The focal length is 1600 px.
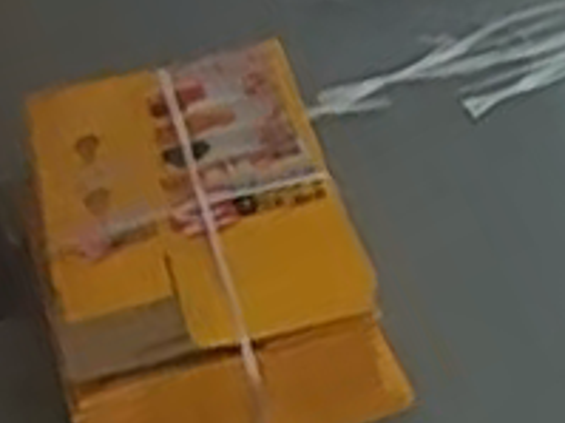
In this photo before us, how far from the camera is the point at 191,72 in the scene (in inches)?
61.67

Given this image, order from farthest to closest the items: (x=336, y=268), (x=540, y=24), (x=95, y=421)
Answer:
(x=540, y=24)
(x=336, y=268)
(x=95, y=421)

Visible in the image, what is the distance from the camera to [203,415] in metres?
1.344

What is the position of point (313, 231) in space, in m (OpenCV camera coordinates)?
(0.028, 0.018, 1.449)

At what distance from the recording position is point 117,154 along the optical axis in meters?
1.489

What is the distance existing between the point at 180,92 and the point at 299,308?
0.820 ft

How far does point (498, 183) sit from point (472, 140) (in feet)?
0.254

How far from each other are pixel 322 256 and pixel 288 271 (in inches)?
1.35

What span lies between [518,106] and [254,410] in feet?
1.651

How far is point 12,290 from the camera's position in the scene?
1.535 meters

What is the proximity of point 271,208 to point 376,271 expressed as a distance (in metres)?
0.121

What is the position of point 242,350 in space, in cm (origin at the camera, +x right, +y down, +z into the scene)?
(-3.2, 11.5, 134.3)

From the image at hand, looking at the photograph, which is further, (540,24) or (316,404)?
(540,24)

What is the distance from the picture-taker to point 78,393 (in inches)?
51.83

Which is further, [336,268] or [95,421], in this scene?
[336,268]

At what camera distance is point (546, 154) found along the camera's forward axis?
1.603 meters

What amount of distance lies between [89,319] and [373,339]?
0.239 meters

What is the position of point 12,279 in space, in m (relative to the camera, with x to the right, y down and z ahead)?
(-0.251, 0.063, 1.532)

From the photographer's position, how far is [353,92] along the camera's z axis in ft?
5.618

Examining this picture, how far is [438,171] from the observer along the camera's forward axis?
160.3cm

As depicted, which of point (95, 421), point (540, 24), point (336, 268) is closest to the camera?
point (95, 421)

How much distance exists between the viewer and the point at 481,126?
65.41 inches
